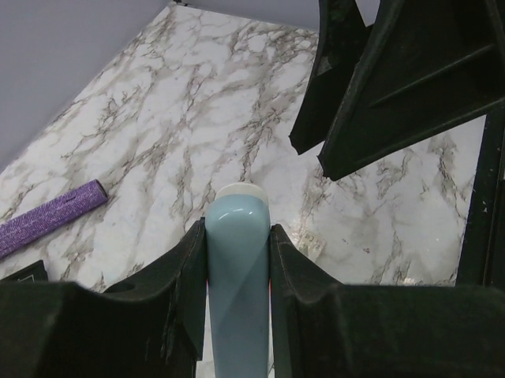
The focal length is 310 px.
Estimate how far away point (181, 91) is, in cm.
58.4
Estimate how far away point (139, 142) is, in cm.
53.0
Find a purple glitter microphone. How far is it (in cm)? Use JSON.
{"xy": [27, 227], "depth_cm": 42.8}
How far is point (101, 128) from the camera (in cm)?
55.6
